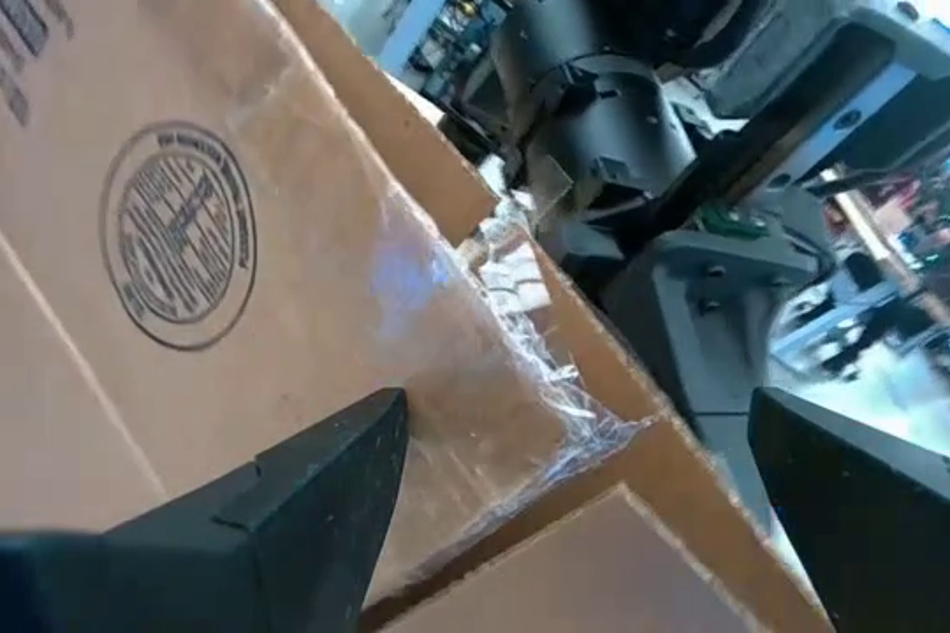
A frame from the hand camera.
end effector lateral offset to the round stamp @ x=176, y=204: Left: 9 cm
fingertip-to-brown cardboard box @ x=146, y=378 distance: 10 cm
gripper line to the round stamp @ x=176, y=204, vertical (wrist cam): Up: 4 cm
